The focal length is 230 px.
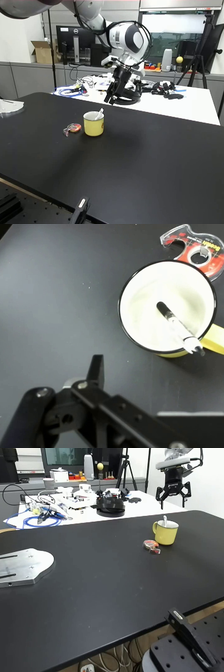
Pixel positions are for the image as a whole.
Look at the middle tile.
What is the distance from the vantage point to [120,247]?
349mm

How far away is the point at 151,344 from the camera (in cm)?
21.7

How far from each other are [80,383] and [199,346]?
4.36 inches

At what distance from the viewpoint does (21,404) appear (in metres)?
0.102

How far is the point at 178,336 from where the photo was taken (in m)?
0.207

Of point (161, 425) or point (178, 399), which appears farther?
point (178, 399)

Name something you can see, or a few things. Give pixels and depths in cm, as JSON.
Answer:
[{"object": "red tape dispenser", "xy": [215, 267], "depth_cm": 27.9}, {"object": "thin whitish pen", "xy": [182, 330], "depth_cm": 20.6}]

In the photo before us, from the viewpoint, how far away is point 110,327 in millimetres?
329

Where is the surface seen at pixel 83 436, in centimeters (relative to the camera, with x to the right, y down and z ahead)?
(-1.4, 4.9, 11.2)

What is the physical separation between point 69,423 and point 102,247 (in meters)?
0.305

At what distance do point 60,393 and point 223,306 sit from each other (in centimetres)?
24.7

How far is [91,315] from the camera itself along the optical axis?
1.123 feet

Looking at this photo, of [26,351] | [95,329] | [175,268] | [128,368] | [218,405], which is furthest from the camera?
[26,351]

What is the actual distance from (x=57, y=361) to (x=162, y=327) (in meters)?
0.185

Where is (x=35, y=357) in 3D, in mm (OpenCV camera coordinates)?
(-119, 33, 359)

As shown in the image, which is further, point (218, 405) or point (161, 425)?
point (218, 405)

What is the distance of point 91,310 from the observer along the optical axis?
1.129ft

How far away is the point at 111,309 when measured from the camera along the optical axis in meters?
0.334
